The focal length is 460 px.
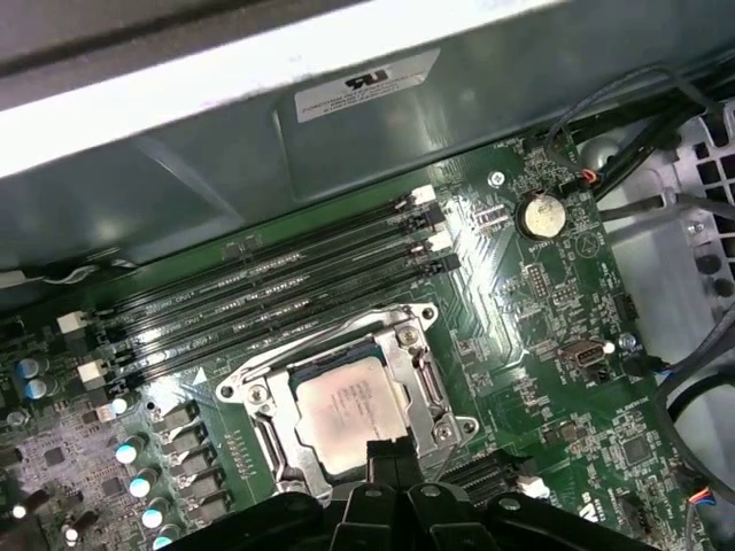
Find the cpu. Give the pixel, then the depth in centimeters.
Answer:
[348, 414], 19.5 centimeters

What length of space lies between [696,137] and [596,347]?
4.73 inches

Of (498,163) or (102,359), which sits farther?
(498,163)

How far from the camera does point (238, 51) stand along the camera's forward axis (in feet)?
0.17

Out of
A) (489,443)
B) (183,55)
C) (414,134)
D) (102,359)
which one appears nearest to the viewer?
(183,55)

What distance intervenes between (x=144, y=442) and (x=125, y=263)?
0.250 ft

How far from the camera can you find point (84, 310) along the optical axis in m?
0.19

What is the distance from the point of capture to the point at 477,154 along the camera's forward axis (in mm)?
210

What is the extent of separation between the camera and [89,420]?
18.9cm

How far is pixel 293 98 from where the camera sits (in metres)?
0.09

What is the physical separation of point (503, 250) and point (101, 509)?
20.8 centimetres

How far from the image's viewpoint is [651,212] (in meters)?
0.24

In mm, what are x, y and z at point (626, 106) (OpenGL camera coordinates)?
(137, 91, -236)

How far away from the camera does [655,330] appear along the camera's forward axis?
0.24 metres

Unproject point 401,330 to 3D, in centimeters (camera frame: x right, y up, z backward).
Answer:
(1.6, -2.2, -19.9)

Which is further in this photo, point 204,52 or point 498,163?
point 498,163

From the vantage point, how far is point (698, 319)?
9.42 inches
